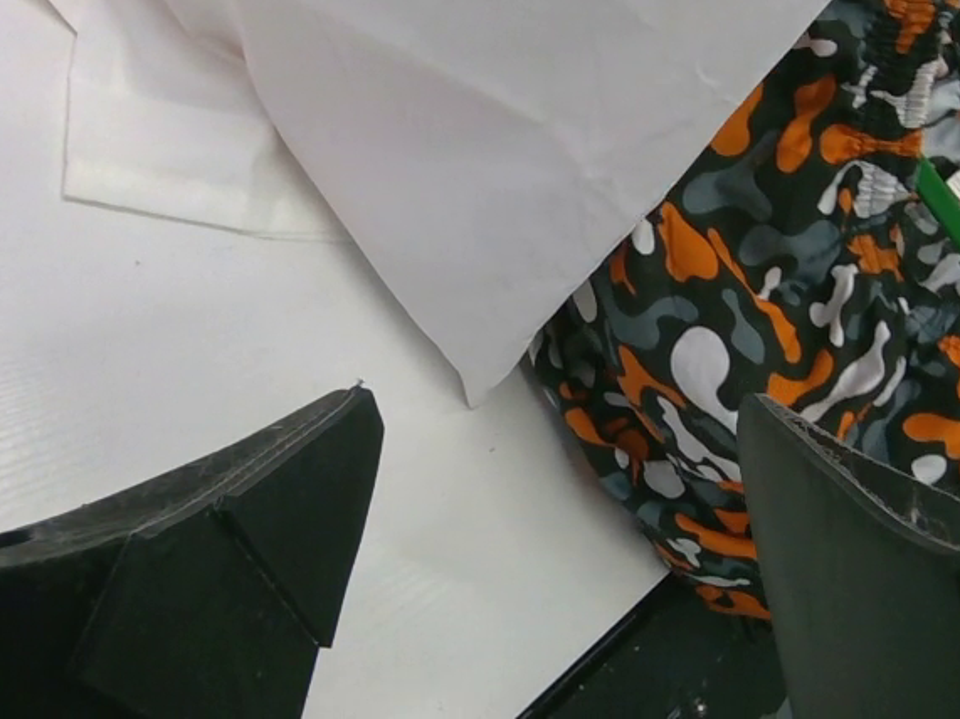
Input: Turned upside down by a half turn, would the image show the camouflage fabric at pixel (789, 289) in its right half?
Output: no
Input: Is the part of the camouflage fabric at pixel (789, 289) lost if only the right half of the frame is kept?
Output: no
